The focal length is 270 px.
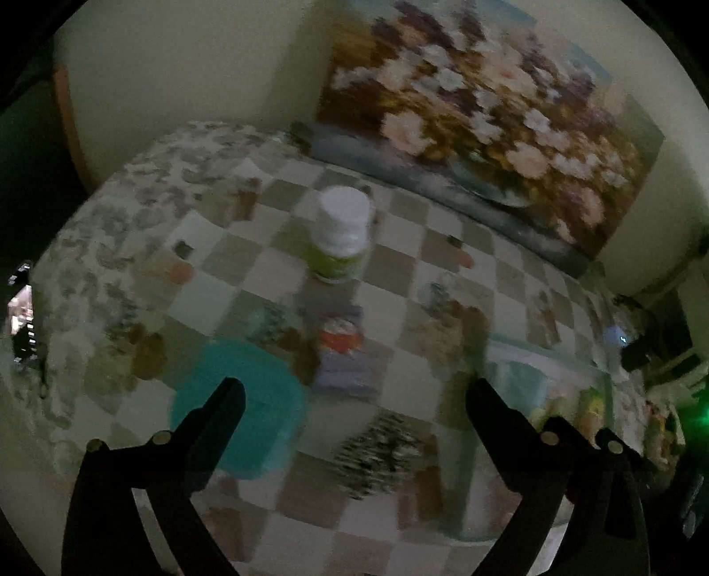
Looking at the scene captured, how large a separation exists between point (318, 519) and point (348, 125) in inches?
20.40

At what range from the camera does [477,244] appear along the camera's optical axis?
38.8 centimetres

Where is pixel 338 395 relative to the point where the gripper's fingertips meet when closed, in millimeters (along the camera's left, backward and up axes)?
(14, -119, -53)

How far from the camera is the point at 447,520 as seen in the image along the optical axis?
7.77 inches

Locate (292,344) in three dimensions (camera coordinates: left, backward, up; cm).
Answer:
(6.1, -26.6, -4.0)

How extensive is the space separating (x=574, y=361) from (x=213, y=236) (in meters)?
0.523

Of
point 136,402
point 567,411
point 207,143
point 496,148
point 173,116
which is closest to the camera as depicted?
point 136,402

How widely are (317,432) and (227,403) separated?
0.525 feet

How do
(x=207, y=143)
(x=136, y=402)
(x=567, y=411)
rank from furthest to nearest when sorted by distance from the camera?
(x=207, y=143)
(x=567, y=411)
(x=136, y=402)

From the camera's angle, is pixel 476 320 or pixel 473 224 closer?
pixel 476 320

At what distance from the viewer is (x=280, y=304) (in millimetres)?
284

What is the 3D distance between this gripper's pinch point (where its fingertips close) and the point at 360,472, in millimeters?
110

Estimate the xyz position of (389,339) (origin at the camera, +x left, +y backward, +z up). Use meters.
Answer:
(-0.039, -0.288, -0.038)

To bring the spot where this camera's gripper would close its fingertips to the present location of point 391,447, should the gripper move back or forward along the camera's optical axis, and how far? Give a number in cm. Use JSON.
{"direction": "forward", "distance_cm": 8.3}

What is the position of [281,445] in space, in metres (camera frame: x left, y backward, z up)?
(0.045, -0.149, -0.088)

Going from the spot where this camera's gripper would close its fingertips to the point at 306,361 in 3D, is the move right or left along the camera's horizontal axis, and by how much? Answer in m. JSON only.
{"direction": "left", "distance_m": 0.045}

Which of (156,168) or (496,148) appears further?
(156,168)

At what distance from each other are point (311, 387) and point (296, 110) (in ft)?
1.682

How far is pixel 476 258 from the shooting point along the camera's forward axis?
37.2 centimetres

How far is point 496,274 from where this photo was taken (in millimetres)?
364

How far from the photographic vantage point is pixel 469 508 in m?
0.202

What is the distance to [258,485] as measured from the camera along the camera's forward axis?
192 mm

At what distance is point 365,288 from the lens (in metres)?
0.314

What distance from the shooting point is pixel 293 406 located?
0.524ft

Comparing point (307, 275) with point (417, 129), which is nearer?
point (307, 275)

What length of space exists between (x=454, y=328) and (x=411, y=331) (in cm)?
5.7

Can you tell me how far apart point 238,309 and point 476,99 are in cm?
43.4
